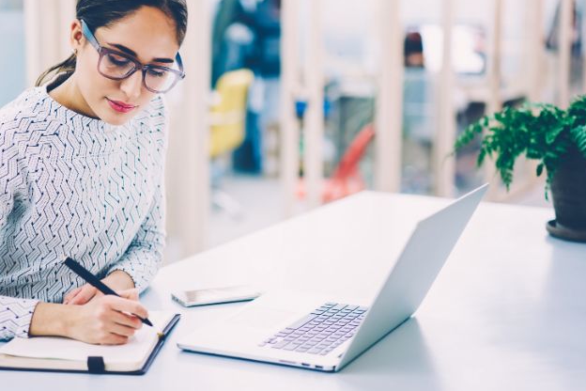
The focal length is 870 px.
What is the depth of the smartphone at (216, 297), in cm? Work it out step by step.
Edges: (173, 300), (262, 291)
Actual size parallel to the image plane ≈ 16.4 cm
Size in pixels = sqrt((262 - 173)^2 + (300 - 291)^2) = 89 px
Distance = focal length * actual size / size in pixels = 870 * 16.4 / 89 = 160.3 cm
